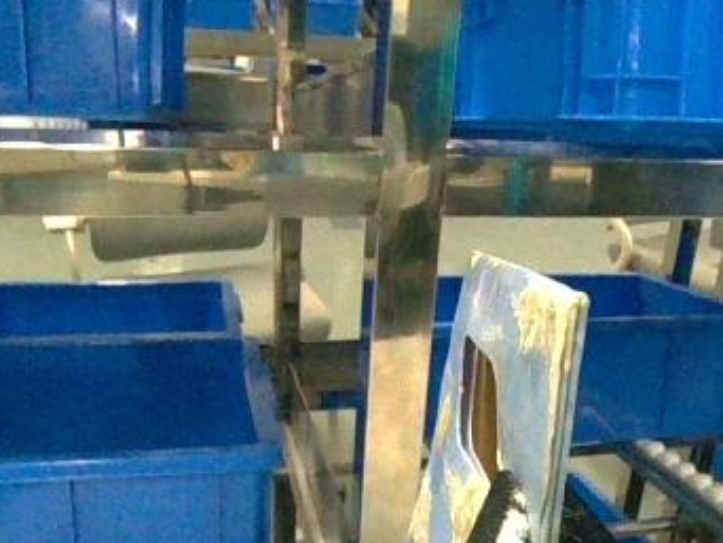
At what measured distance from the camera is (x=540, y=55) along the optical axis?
58.6cm

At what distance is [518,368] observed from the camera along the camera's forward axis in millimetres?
108

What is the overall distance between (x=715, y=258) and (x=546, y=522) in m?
1.381

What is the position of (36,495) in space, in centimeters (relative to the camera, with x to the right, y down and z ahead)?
(-22.3, 15.7, 60.9)

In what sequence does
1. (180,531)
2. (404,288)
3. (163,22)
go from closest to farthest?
(404,288), (180,531), (163,22)

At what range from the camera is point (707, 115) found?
0.509 m

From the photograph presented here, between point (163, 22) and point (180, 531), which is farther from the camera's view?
point (163, 22)

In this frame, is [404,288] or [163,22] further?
[163,22]

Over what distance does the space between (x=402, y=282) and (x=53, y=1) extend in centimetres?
38.8

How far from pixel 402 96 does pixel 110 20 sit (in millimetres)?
340

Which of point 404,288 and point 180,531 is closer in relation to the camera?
point 404,288

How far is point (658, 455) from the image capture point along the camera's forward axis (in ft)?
3.510

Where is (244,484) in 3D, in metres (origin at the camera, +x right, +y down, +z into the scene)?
(-0.086, 0.160, 0.641)

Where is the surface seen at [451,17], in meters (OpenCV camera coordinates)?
(0.050, -0.138, 0.470)

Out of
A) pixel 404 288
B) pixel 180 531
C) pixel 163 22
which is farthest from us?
pixel 163 22

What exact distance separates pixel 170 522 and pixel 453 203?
32.4cm

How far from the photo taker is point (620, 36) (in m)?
0.497

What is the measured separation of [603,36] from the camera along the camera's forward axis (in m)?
0.511

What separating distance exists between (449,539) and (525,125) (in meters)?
0.538

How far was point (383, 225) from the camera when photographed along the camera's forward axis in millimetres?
501

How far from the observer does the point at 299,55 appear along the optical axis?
1128 millimetres

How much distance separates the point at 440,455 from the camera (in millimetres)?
147

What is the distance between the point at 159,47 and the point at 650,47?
0.420m
